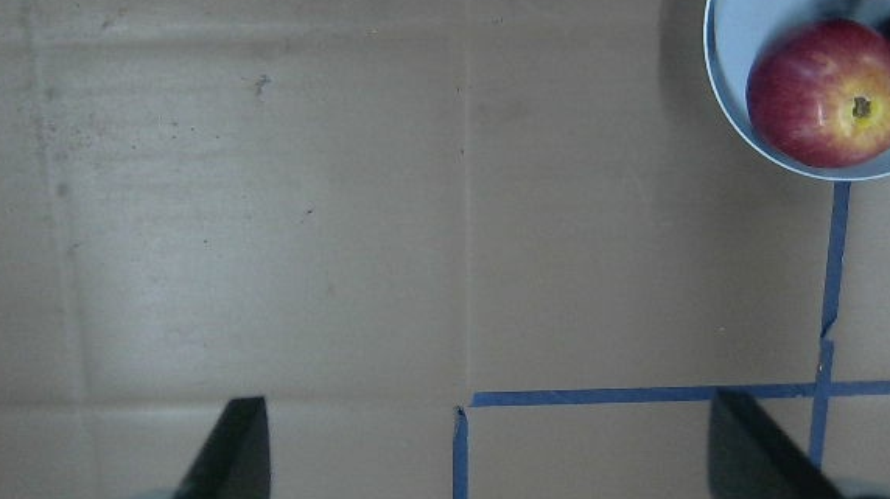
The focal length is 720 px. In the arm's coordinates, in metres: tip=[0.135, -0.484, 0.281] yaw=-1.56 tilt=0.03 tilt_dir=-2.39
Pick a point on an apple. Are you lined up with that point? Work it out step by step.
Apple: pixel (830, 92)
Spot straight below the gripper: (445, 189)
Offset right in the picture ≈ 0.195 m
Offset up in the picture ≈ 0.057 m
Picture right, in the arm's axes = (cos(yaw), sin(yaw)) = (cos(-1.56), sin(-1.56)) = (0.011, -1.000)
Picture up, in the arm's axes = (-sin(yaw), cos(yaw)) = (1.000, 0.011)
Move = offset right · picture right + offset up · picture up = 0.195 · (0.011, -1.000) + 0.057 · (1.000, 0.011) = (0.059, -0.194) m
Target = tip + move = (0.135, -0.484) + (0.059, -0.194) = (0.194, -0.678) m
Distance to move = √(0.059² + (-0.194)²) = 0.203 m
Lined up (within 0.02 m)? 0.203 ≥ 0.02, so no
